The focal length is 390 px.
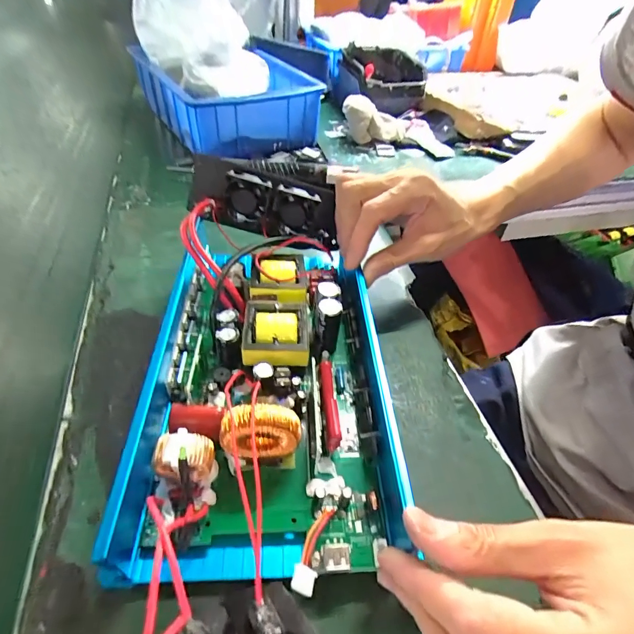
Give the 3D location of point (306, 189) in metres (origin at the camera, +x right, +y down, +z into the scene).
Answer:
(-0.009, -0.111, 0.338)

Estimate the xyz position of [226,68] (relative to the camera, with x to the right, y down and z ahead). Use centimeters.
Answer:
(-13.1, -35.8, 56.0)

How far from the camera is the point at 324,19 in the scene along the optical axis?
699mm

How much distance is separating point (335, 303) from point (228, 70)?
1.592 feet

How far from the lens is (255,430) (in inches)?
7.76

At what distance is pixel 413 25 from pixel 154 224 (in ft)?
2.061

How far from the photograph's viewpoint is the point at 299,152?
556mm

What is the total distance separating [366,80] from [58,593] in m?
0.677

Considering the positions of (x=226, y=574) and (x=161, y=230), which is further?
(x=161, y=230)

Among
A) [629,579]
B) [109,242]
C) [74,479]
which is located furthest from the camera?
[109,242]

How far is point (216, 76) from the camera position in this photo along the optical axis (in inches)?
22.70

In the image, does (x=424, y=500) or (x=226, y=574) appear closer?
(x=226, y=574)

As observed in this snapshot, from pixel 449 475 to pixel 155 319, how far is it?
253mm

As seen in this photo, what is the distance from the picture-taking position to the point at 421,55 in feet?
2.347

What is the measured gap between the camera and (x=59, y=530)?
0.210 m

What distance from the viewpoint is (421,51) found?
2.339 feet

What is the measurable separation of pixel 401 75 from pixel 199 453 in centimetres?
73.3

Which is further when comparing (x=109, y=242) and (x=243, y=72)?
(x=243, y=72)

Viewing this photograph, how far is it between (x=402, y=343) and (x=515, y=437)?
17.2 centimetres

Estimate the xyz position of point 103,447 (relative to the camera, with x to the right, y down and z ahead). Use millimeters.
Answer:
(-134, 82, 244)

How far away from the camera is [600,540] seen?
156mm

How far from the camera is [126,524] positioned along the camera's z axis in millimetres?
199

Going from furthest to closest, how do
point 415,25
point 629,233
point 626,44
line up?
point 629,233 → point 415,25 → point 626,44
